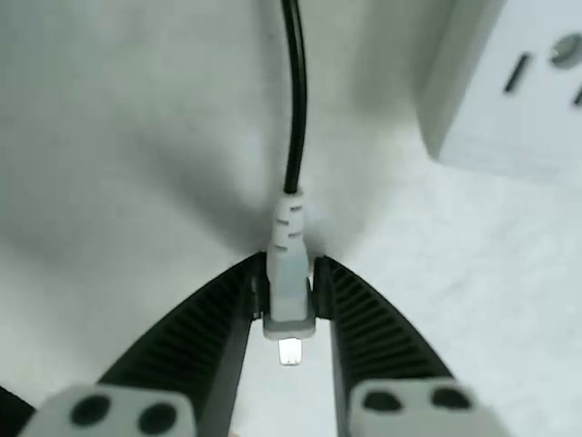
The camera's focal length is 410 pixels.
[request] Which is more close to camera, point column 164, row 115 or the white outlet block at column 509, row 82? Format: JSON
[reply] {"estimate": "white outlet block at column 509, row 82"}
